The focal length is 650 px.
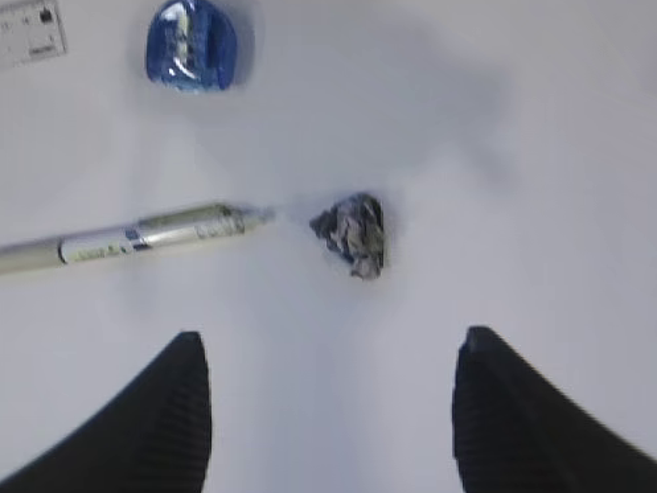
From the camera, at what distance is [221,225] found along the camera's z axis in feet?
0.936

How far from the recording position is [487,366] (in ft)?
0.331

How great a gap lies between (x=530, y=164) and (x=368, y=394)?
0.403 feet

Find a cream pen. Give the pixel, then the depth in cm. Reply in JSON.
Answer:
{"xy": [118, 241], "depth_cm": 29.3}

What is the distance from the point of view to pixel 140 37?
293 mm

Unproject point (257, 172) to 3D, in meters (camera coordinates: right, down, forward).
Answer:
(-0.032, -0.033, 0.290)

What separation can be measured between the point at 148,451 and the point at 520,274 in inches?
8.58

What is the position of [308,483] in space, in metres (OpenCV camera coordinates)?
(-0.009, 0.107, 0.302)

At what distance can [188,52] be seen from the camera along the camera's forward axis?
0.272m

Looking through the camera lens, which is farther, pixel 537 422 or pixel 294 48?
pixel 294 48

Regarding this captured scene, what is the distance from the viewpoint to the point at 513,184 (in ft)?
0.898

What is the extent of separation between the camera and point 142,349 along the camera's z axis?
1.007ft

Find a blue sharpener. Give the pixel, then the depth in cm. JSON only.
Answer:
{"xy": [189, 44], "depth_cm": 27.1}

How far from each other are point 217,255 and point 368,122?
91mm

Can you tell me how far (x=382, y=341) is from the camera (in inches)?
11.40

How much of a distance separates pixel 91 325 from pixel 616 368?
235 mm

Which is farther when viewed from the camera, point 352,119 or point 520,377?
point 352,119

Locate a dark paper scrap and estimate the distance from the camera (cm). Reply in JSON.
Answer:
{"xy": [352, 231], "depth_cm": 26.4}

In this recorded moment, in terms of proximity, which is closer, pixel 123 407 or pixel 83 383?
pixel 123 407

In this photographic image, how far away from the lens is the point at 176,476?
3.91 inches
